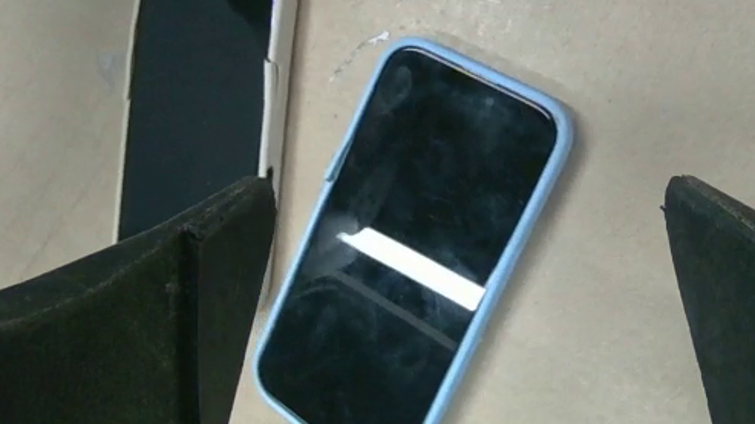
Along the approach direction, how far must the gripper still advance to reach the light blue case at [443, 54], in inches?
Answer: 3.2in
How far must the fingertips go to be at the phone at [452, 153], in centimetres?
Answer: 7.9cm
